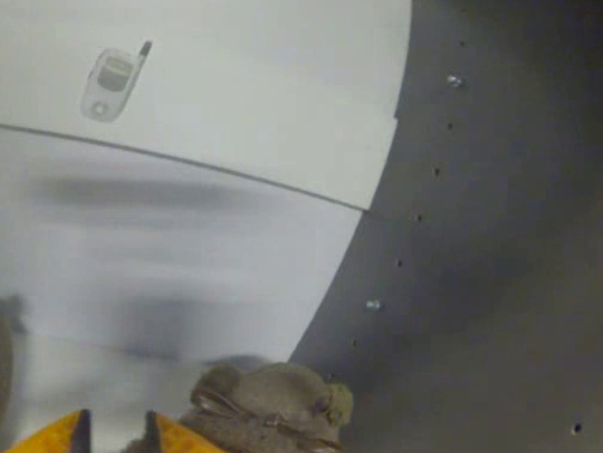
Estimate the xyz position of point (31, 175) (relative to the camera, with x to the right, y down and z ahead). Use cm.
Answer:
(-14.6, -3.7, 17.9)

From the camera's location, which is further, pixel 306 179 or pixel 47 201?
pixel 306 179

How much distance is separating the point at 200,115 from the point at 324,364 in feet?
0.632

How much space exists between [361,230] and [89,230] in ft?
0.566

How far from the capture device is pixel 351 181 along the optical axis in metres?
0.251

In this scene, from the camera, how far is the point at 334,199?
25.5 cm

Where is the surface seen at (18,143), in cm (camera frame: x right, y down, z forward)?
(-14.9, -5.8, 17.0)

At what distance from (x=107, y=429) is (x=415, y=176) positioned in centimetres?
23.1

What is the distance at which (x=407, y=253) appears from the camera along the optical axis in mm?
220

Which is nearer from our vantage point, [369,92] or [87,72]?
[87,72]

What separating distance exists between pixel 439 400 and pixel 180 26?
0.825 feet

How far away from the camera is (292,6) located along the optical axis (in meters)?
0.207

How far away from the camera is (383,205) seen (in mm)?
248

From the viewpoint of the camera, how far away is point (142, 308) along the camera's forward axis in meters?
0.232

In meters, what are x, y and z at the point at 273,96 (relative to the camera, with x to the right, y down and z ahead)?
(-0.011, -0.085, 0.218)

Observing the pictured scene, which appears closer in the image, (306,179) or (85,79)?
(85,79)

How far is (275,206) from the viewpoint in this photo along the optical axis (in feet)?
0.789

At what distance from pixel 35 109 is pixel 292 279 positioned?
0.655 ft

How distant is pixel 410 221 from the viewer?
0.731 ft

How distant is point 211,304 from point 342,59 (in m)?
0.200

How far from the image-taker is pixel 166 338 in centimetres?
24.4
